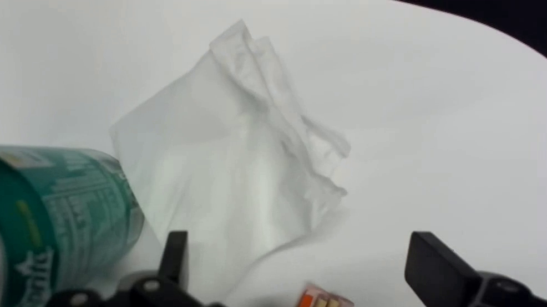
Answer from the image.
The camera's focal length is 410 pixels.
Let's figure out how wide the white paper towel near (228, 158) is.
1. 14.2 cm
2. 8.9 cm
2. 8.9 cm

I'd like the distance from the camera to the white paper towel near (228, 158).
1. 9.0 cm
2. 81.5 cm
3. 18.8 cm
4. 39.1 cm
3. 18.8 cm

